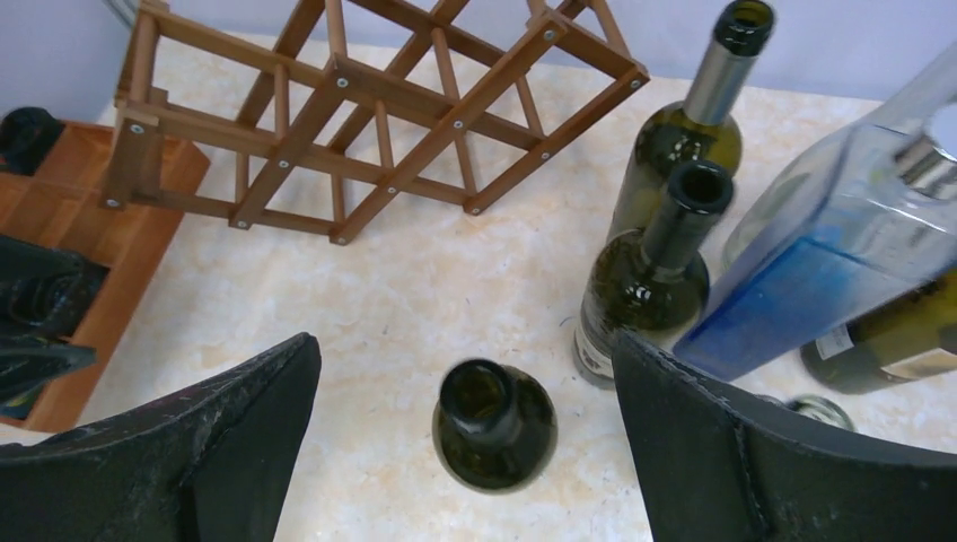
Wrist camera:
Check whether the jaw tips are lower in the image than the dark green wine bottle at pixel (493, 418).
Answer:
no
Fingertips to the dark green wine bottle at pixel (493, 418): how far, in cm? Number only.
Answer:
5.0
